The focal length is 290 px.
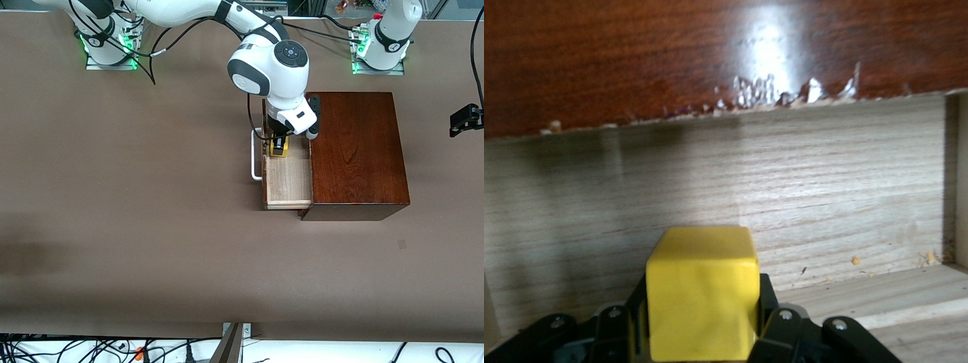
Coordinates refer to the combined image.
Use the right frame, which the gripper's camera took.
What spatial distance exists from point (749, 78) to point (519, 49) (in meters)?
0.064

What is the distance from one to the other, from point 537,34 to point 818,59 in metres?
0.080

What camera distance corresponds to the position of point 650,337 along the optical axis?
0.129 m

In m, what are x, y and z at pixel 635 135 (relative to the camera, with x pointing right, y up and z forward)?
(-0.052, 0.027, 0.164)

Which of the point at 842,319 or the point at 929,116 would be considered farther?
the point at 929,116

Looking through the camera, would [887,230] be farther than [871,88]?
Yes

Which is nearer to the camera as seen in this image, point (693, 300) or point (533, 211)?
point (693, 300)

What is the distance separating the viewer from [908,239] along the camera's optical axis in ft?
0.640

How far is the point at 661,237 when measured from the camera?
0.521 ft

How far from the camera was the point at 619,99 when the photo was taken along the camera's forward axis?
0.275ft

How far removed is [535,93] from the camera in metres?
0.081

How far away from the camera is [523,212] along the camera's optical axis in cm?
16.2

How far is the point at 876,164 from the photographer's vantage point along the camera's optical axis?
185 millimetres

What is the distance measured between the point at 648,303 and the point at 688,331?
0.85 inches

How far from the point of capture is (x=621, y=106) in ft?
0.276

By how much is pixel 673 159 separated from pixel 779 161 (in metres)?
0.063

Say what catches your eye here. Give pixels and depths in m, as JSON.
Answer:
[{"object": "block", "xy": [702, 291], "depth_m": 0.129}, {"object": "pale drawer floor", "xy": [786, 189], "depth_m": 0.180}]

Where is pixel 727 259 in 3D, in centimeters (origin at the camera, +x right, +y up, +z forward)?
(0.0, -3.4, 13.0)
